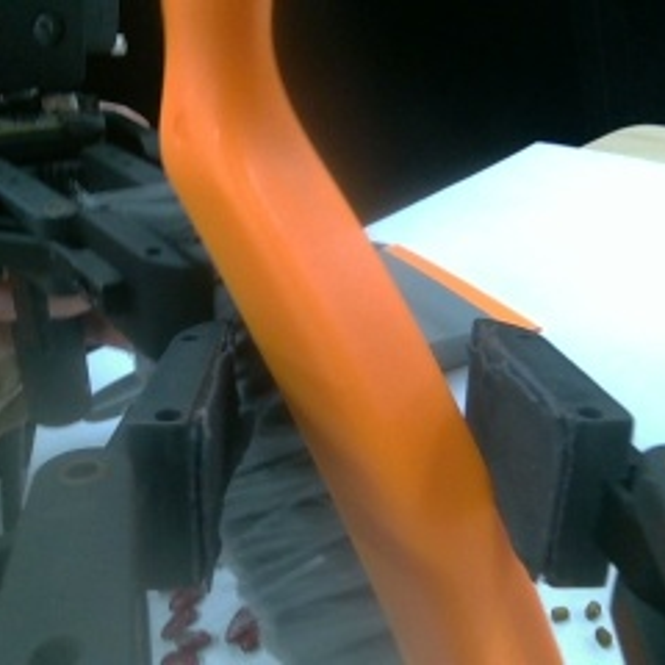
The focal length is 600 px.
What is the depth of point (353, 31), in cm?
87.4
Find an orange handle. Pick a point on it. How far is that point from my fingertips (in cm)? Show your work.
Where the fingertips would meet: pixel (348, 366), depth ≈ 11.2 cm
Orange handle: pixel (333, 325), depth ≈ 8.7 cm
Forward = object depth - fingertip depth = 8.7 - 11.2 = -2.5 cm
Right of the fingertips ≈ -0.4 cm
Down from the fingertips ≈ -0.7 cm
Straight-line distance = √(forward² + right² + down²) = √((-2.5)² + (-0.4)² + (-0.7)²) = 2.6 cm
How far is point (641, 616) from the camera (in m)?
0.06
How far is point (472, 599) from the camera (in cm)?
8.5
